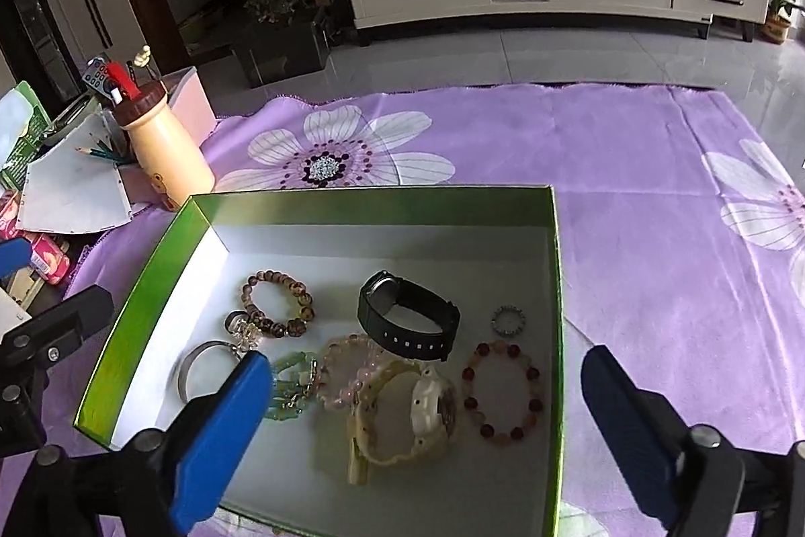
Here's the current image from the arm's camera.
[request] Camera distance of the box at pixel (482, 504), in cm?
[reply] 18.9 cm.
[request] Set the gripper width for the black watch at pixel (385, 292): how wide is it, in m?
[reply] 0.061 m.
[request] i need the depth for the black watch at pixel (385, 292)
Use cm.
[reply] 26.9 cm.
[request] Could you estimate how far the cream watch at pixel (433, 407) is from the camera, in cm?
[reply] 19.3 cm.
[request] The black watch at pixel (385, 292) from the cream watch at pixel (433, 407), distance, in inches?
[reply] 3.8 in.
